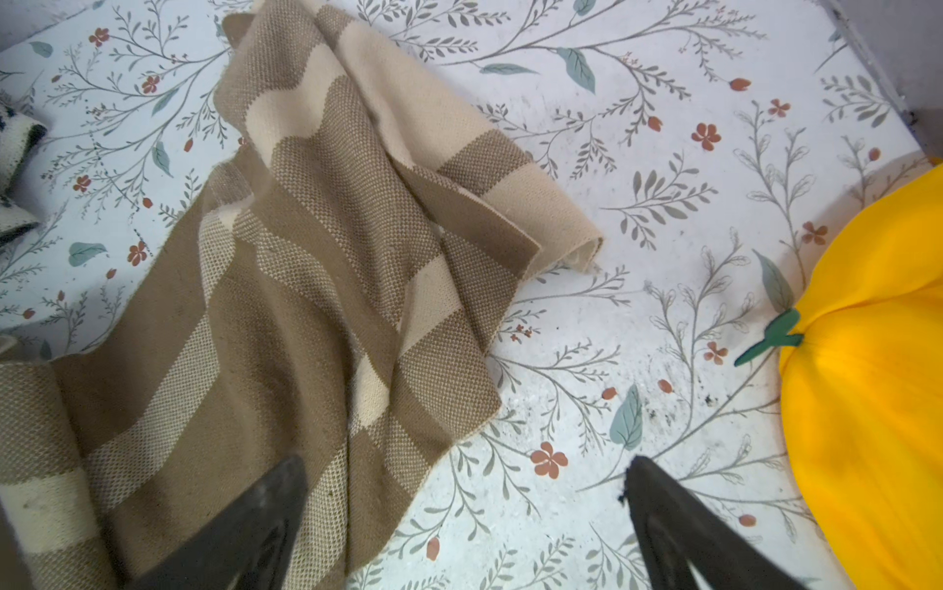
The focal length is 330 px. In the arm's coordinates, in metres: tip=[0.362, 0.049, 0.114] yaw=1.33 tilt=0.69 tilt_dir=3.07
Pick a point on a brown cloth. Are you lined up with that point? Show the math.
Brown cloth: pixel (306, 328)
Spot straight below the gripper: (493, 421)
Error right in the picture: about -0.104 m
Error up in the picture: about 0.049 m
Picture right, in the arm's axes = (cos(yaw), sin(yaw)) = (cos(1.33), sin(1.33)) = (0.238, 0.971)
Picture up, in the arm's axes = (-sin(yaw), cos(yaw)) = (-0.971, 0.238)
Move = error right * picture right + error up * picture up = -0.104 * (0.238, 0.971) + 0.049 * (-0.971, 0.238) = (-0.072, -0.089) m
Target = tip + move = (0.362, 0.049) + (-0.072, -0.089) = (0.290, -0.040) m
Distance to move = sqrt((-0.072)^2 + (-0.089)^2) = 0.114 m
Lined up (within 0.02 m)? 0.114 >= 0.02, so no
